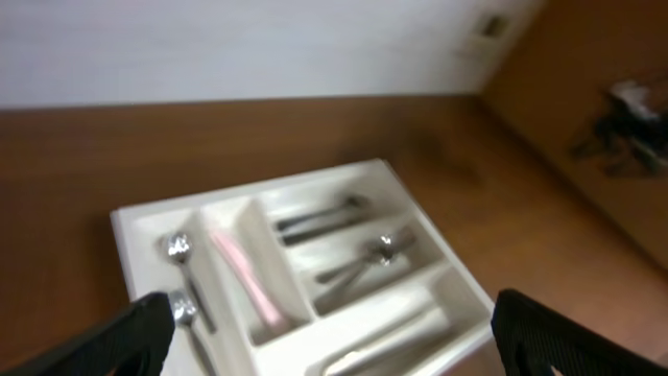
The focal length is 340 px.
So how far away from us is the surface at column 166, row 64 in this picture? 57.3 centimetres
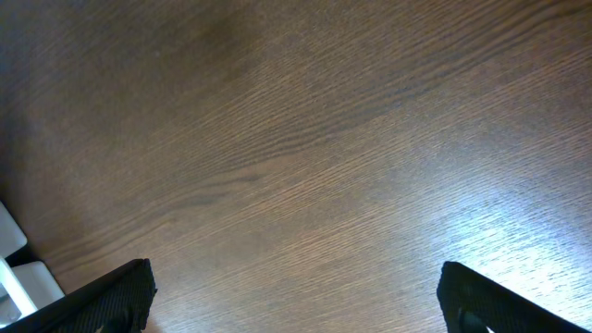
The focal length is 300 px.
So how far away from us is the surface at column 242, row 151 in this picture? 27.1 centimetres
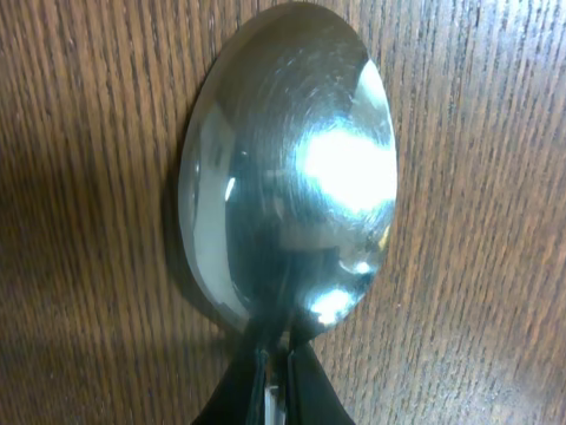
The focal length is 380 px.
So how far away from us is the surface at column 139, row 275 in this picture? 9.0 centimetres
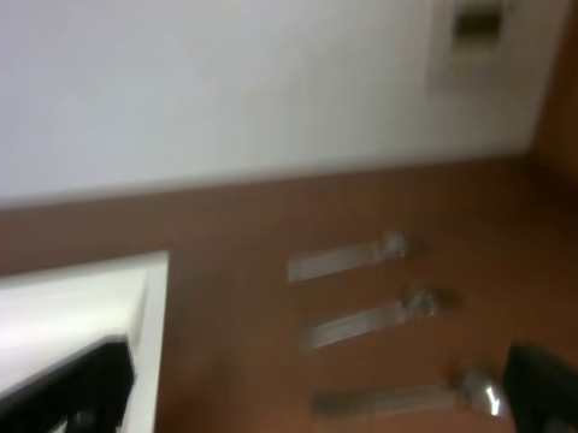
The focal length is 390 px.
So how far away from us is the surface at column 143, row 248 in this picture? 52.1 centimetres
